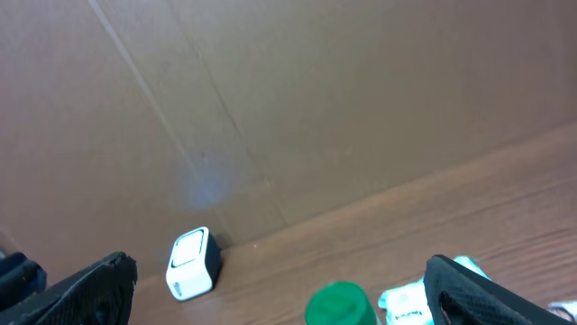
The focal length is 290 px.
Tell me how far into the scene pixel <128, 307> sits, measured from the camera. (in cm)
Around 9.3 cm
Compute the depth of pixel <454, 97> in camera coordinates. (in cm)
Around 54.9 cm
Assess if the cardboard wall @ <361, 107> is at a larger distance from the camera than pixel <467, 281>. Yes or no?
Yes
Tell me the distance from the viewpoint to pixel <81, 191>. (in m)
Around 0.734 m
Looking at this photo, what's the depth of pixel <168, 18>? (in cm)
Around 56.4 cm
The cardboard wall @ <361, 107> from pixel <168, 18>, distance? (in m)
Around 0.417 m
